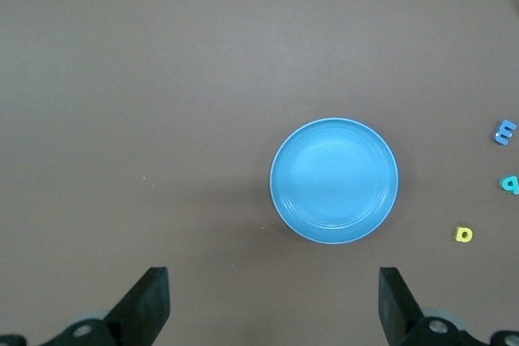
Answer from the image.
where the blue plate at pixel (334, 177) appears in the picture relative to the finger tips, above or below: Above.
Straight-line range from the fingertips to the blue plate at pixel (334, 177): 16.0 inches.
